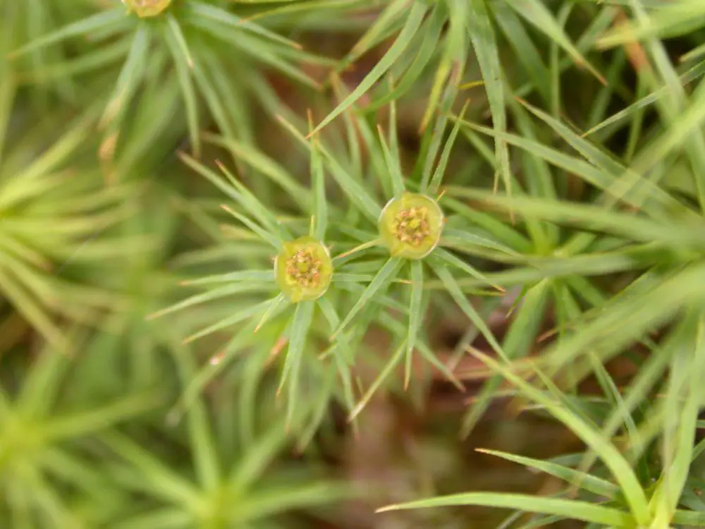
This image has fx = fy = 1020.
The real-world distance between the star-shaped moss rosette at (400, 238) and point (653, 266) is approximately 1.2 centimetres.
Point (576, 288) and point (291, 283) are 1.5 centimetres apart.
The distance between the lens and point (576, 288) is 5.4 centimetres.
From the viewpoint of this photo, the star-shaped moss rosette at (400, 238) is 5.1 centimetres away.
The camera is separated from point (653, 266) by 4.9 centimetres.
